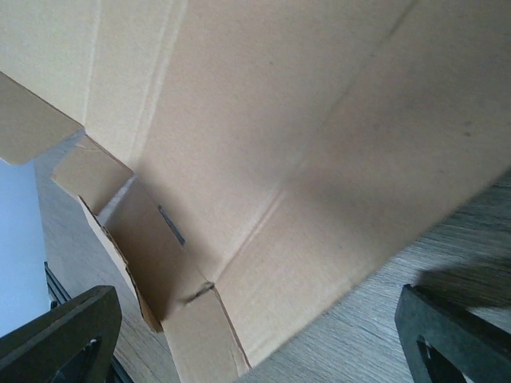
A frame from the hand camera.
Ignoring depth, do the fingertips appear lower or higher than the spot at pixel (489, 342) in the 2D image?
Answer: higher
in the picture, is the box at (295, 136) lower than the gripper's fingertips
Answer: no
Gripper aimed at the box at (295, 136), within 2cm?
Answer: no
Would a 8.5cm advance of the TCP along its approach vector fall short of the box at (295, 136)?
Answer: no
